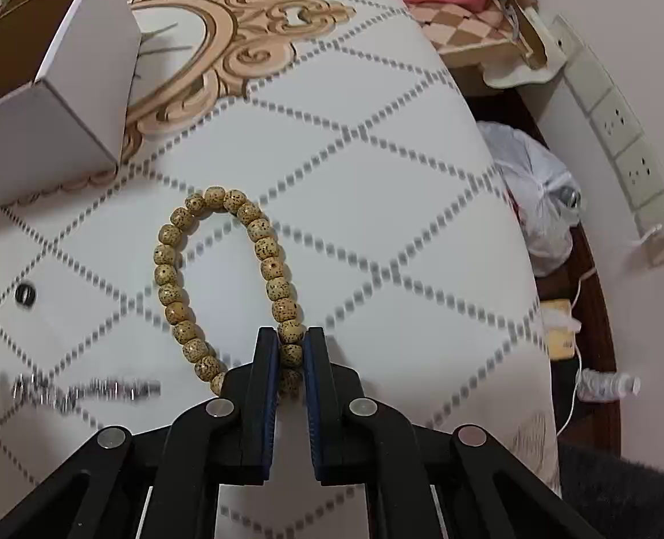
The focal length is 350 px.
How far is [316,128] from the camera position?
15.7 centimetres

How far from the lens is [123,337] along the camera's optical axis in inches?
5.04

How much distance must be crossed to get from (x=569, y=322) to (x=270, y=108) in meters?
0.549

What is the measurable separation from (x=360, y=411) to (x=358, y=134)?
0.124m

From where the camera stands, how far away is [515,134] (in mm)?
525

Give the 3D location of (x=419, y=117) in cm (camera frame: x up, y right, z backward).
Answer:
(7.4, 4.5, -16.0)

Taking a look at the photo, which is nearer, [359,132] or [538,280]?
[359,132]

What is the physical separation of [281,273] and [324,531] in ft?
0.347

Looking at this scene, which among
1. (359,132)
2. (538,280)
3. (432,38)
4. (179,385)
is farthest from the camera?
(538,280)

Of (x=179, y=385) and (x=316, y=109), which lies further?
(x=316, y=109)

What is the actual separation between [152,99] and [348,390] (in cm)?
17.8

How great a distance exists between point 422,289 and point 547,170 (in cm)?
47.4

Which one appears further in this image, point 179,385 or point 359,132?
point 359,132

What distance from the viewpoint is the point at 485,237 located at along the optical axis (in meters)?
0.144

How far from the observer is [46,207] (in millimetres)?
143

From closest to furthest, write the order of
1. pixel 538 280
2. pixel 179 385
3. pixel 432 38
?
pixel 179 385, pixel 432 38, pixel 538 280

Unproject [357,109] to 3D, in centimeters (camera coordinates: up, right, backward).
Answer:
(7.8, 1.4, -16.0)

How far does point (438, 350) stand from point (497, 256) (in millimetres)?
48

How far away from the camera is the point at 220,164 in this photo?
0.493 feet

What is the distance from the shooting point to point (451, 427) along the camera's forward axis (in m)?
0.123

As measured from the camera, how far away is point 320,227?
143 mm

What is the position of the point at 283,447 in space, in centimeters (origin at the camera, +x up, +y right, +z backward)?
(-6.7, -1.6, -12.0)

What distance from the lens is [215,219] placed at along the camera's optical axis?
5.63 inches
